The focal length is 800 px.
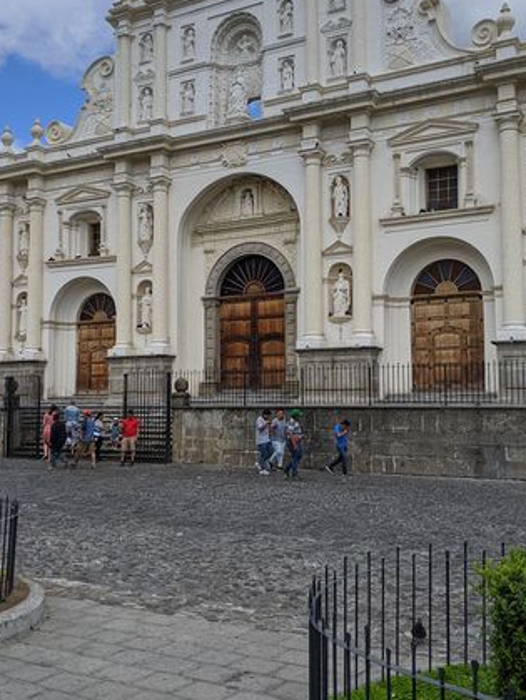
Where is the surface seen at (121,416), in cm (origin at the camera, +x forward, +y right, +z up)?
(2189, -386, -181)

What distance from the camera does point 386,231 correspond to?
69.1 feet

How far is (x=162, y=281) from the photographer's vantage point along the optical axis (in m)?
24.0

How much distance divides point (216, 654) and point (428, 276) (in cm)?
1701

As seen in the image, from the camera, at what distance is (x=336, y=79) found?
22008 millimetres

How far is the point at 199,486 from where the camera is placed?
581 inches

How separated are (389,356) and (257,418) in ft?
15.6

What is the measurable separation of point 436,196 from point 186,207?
749 centimetres

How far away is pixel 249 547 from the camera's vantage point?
8930 mm

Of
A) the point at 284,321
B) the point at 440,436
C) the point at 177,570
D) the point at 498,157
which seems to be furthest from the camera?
the point at 284,321

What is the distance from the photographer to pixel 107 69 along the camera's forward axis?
26522mm

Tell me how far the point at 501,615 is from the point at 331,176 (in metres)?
19.6

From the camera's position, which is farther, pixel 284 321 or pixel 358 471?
pixel 284 321

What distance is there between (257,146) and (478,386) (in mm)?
9287

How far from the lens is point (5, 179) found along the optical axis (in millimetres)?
27160

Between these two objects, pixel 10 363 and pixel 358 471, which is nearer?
pixel 358 471

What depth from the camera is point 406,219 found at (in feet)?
67.9

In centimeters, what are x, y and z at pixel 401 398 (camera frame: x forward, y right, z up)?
(2007, 343, -119)

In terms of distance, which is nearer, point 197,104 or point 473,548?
point 473,548

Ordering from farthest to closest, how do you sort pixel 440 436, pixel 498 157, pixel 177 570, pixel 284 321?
1. pixel 284 321
2. pixel 498 157
3. pixel 440 436
4. pixel 177 570

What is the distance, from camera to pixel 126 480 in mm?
16106

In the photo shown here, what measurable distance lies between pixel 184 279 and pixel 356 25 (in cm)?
884

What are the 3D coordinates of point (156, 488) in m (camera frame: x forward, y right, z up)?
(14.55, -1.93, -2.49)
